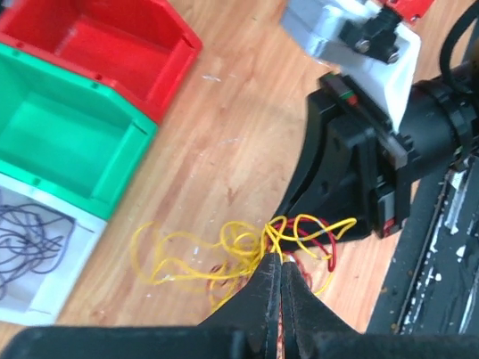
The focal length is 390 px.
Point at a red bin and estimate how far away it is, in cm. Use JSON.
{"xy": [124, 42], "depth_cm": 48.7}
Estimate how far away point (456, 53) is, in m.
0.53
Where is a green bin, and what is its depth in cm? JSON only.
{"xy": [32, 120], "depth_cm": 45.3}
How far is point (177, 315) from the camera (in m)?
0.42
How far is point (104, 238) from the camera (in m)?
0.43
